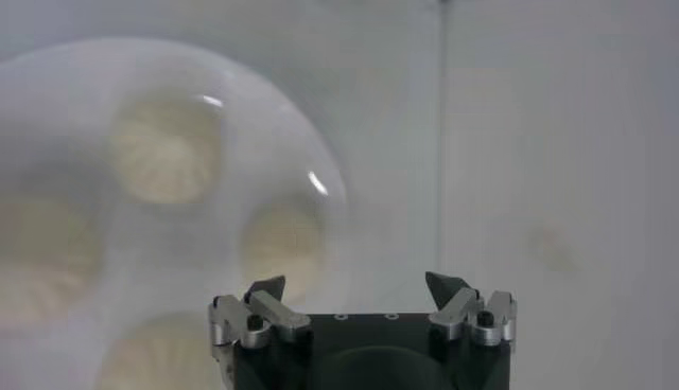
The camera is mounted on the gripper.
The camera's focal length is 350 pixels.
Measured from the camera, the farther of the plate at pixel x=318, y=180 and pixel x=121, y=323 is the plate at pixel x=318, y=180.
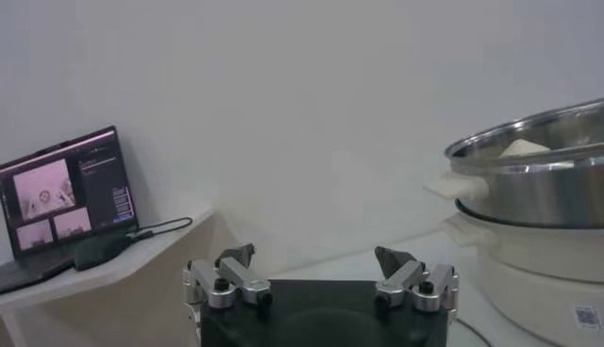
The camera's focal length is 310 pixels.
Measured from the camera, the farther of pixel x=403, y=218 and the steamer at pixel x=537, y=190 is pixel x=403, y=218.
